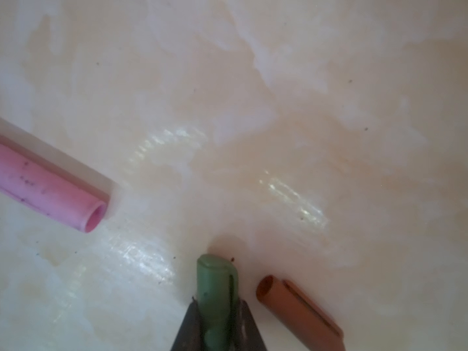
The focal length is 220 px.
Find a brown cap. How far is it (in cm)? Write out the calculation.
Pixel: (290, 305)
Edge pixels: (292, 332), (317, 306)
Size in the image = √((317 - 292)² + (332 - 306)²) = 36 px
True size ≈ 1.4 cm
Distance = focal length × true size / size in the image = 220 × 1.4 / 36 = 8.6 cm
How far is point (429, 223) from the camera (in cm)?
8.4
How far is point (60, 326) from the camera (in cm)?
10.5
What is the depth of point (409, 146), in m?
0.079
